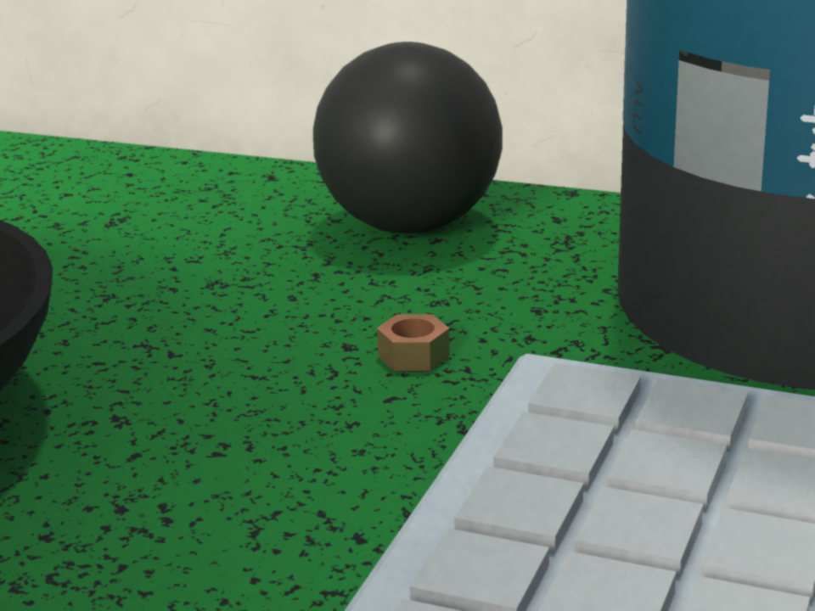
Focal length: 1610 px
Along the camera's viewing axis, the ball at [407, 137] is 36.3cm out.
The depth of point [682, 585] is 23.4cm.
When point [55, 261] and point [786, 327] are compared by camera distance, the farther is point [55, 261].
